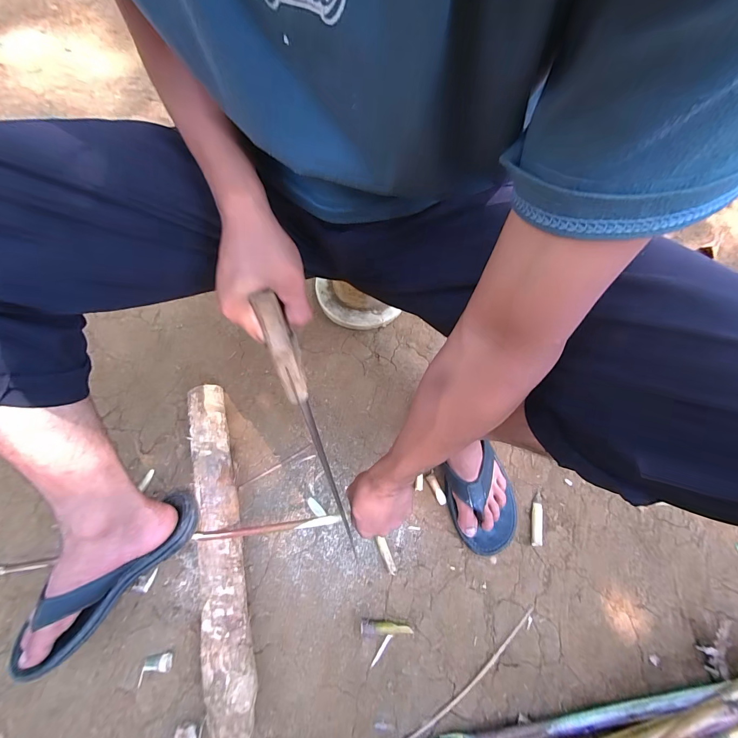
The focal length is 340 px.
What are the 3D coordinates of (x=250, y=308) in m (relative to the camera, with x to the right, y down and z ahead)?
(-0.101, -0.052, 0.290)

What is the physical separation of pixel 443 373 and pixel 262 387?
0.457 meters

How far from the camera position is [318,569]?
0.553 metres

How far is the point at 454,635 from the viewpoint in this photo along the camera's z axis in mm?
525

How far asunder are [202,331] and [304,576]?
498mm

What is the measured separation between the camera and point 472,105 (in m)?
0.188

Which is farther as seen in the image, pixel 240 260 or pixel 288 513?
pixel 288 513

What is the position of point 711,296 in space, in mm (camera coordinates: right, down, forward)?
(227, -48, 225)

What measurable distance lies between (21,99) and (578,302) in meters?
1.428

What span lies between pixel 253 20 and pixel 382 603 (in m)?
0.668

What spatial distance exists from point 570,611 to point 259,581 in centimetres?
50.0

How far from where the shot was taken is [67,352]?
0.374 m

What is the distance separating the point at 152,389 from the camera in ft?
2.173

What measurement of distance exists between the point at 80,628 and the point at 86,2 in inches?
65.12

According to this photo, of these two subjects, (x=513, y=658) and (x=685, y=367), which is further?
(x=513, y=658)

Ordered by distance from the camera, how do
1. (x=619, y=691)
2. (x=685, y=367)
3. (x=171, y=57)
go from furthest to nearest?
(x=619, y=691)
(x=171, y=57)
(x=685, y=367)

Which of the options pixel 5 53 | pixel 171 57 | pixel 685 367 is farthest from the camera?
pixel 5 53

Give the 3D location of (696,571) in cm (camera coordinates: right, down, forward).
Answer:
(54.9, 34.0, 56.9)

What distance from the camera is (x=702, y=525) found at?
0.600m

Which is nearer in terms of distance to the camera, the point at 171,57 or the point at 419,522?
the point at 171,57

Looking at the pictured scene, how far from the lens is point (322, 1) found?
16.1cm

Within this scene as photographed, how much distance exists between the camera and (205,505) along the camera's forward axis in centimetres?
53.0

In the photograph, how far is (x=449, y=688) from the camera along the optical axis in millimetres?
500
